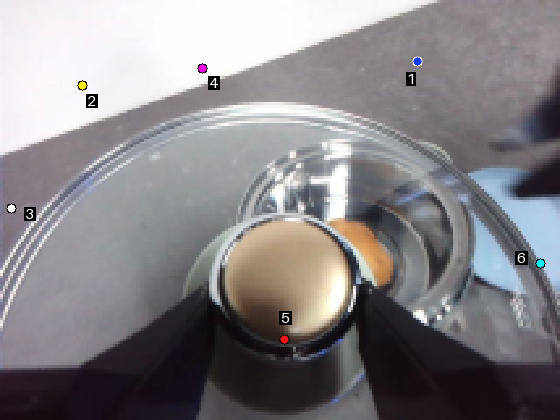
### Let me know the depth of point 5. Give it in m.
Approximately 0.10 m

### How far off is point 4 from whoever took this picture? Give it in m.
Approximately 0.78 m

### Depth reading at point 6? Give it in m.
Approximately 0.17 m

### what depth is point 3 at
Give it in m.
Approximately 0.64 m

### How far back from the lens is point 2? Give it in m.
Approximately 0.69 m

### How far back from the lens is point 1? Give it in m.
Approximately 0.79 m

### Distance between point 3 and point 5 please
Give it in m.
Approximately 0.70 m

